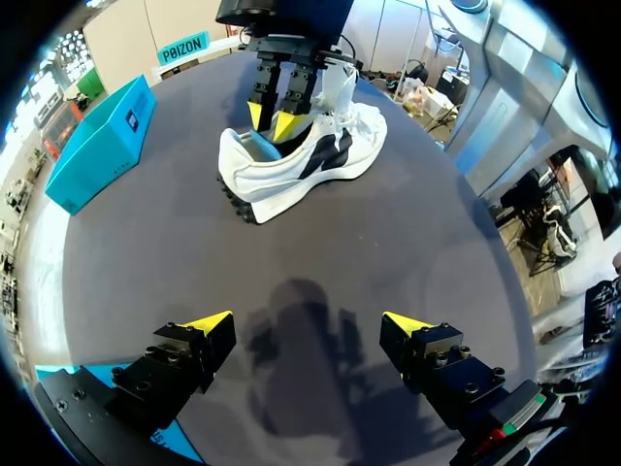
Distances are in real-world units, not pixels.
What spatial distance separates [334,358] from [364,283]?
0.098 m

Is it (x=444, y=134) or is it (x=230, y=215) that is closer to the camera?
(x=230, y=215)

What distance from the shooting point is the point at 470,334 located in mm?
211

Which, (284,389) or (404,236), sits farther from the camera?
(404,236)

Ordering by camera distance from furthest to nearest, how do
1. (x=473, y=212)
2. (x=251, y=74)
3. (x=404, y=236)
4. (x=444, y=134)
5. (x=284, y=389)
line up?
(x=444, y=134), (x=251, y=74), (x=473, y=212), (x=404, y=236), (x=284, y=389)

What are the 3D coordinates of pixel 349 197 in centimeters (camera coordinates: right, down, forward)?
(6.0, -5.9, 29.1)

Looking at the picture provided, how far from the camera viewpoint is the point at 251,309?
8.98 inches

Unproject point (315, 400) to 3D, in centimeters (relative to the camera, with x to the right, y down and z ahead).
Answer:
(0.8, 19.1, 18.6)

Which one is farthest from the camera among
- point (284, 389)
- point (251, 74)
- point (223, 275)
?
point (251, 74)

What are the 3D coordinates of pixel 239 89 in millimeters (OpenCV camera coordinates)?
(-189, -404, 429)

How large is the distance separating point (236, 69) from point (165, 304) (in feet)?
2.431

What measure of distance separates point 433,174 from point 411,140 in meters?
0.093

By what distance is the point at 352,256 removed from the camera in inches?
10.11

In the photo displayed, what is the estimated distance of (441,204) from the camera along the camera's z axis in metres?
0.295

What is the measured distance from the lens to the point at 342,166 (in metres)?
0.276

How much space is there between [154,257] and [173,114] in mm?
426

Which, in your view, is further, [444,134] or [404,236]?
[444,134]

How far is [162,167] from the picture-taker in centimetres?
31.6

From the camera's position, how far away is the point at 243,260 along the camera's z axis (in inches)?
9.87

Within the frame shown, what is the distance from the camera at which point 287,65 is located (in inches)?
19.64

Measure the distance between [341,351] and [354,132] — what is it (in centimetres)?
29.0

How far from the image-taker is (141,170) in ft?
1.034

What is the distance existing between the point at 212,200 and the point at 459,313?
0.408 metres
